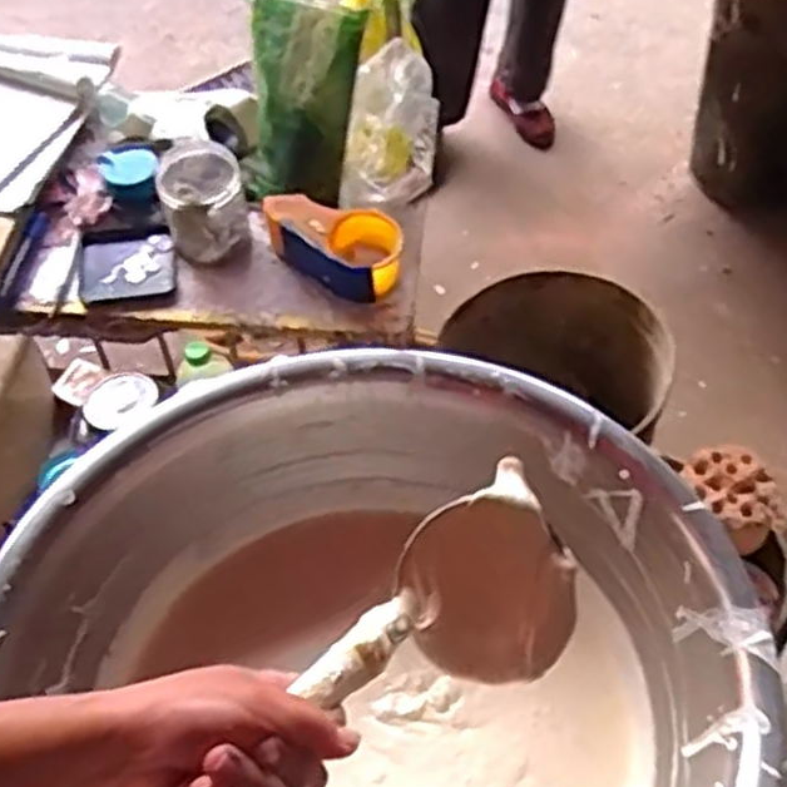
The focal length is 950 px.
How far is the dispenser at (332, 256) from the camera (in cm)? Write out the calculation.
Endpoints: (265, 222), (403, 246)
Physical size ≈ 14.7 cm
Size in pixels = √((403 − 265)² + (246 − 222)²) = 140 px
Distance from the camera = focal length × physical size ÷ size in pixels = 950 × 14.7 ÷ 140 = 99.8 cm
